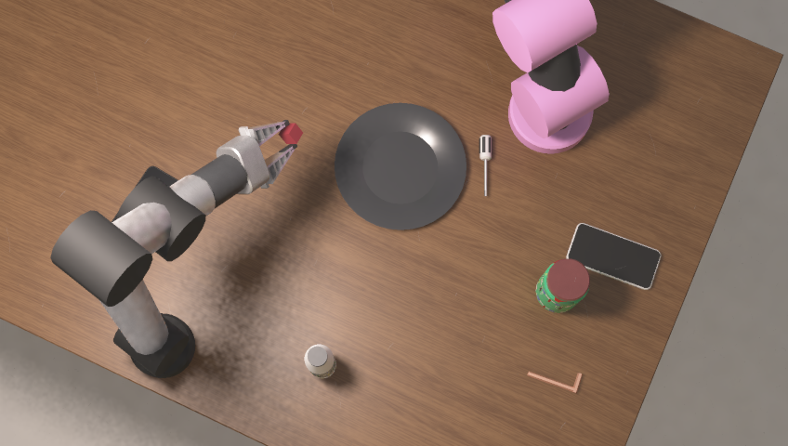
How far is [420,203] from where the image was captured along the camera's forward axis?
178.2 centimetres

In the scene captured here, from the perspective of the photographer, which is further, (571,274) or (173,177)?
(173,177)

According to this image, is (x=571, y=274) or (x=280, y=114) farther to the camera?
(x=280, y=114)

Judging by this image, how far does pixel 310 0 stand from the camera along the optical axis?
1.872 meters

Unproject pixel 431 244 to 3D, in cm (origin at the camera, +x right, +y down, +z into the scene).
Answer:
(6.3, 3.7, 177.3)

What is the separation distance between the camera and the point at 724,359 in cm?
258.9

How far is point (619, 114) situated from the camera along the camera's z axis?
1.827 m

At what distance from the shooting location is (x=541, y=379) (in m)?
1.717

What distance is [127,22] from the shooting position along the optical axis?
1860mm

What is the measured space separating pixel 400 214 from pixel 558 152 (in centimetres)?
29.1

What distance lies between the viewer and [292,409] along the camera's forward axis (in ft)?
5.611

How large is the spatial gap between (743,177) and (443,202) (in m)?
1.224

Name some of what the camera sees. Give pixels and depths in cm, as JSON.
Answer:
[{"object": "jar", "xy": [563, 285], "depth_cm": 163.8}, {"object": "bottle", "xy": [320, 360], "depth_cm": 159.7}]

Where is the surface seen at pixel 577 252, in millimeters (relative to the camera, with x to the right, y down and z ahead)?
(306, 49, 1763)

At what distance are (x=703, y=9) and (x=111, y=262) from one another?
6.759 ft

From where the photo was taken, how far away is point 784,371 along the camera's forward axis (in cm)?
258.4

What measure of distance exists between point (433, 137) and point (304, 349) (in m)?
0.419
